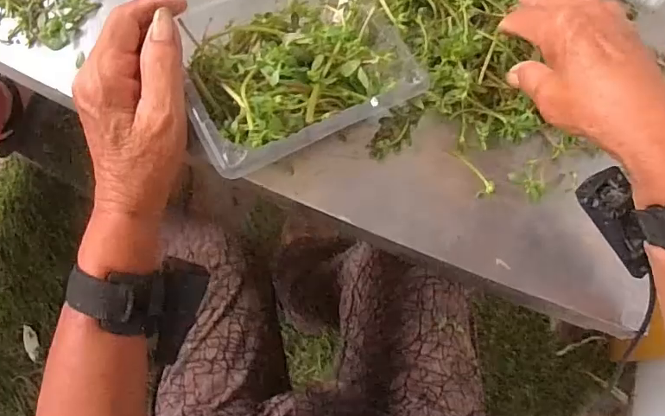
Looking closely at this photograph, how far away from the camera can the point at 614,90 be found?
9.54 inches

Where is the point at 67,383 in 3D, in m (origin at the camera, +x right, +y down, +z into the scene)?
(-0.147, 0.100, 0.258)

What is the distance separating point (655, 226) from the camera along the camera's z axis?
246 millimetres

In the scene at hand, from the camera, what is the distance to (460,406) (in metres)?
0.452

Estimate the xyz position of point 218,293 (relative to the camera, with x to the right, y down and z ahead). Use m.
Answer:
(-0.106, 0.080, 0.480)

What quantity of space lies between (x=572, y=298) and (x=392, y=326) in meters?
0.191

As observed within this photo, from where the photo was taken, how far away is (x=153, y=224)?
0.282m

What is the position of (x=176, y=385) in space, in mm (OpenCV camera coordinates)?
(-142, 162, 450)

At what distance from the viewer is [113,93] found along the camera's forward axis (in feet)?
0.827

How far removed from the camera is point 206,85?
0.289m

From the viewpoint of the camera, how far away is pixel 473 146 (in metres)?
0.343

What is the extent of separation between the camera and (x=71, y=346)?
10.38 inches

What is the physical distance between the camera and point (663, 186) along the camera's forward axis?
232 millimetres
